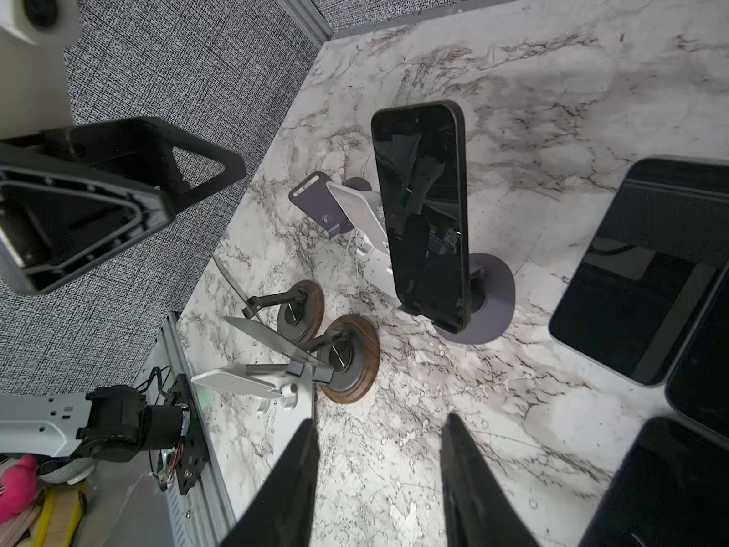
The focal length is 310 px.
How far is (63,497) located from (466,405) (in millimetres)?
941

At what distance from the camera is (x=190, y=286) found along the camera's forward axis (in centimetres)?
77.9

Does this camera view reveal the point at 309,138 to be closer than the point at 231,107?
Yes

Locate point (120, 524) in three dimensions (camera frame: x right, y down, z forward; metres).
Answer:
(-0.447, 0.432, 0.584)

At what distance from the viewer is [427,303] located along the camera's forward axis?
0.784ft

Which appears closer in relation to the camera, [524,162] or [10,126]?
[10,126]

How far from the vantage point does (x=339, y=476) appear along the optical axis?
0.324 meters

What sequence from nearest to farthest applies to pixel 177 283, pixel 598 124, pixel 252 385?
1. pixel 598 124
2. pixel 252 385
3. pixel 177 283

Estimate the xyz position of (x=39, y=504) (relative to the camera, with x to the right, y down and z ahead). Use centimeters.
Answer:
(-69.5, 46.5, 68.3)

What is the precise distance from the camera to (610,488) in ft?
0.633

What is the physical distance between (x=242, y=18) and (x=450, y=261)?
73.8cm

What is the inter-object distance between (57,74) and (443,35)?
1.455 feet

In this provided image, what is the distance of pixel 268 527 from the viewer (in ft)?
0.202

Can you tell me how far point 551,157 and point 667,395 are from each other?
0.640 feet

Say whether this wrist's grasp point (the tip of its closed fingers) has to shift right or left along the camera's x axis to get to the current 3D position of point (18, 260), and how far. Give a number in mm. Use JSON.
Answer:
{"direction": "left", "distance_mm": 162}

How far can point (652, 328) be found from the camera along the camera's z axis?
0.198 metres

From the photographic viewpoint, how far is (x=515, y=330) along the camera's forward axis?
25.7 cm

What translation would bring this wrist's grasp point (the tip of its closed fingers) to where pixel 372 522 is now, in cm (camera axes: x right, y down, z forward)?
(0.7, 16.6, 19.1)

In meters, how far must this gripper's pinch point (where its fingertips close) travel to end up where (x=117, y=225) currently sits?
0.151

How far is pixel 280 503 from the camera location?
6.7 centimetres

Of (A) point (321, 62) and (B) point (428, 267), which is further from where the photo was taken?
(A) point (321, 62)

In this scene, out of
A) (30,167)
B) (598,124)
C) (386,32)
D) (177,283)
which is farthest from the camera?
(177,283)

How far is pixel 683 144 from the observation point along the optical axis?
220 millimetres

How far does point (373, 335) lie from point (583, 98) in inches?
11.72

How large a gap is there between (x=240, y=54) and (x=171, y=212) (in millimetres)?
687

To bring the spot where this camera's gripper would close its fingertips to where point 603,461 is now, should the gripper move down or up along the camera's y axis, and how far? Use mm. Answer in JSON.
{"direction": "down", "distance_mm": 68}

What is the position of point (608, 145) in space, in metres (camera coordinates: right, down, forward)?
(0.206, -0.102, 0.251)
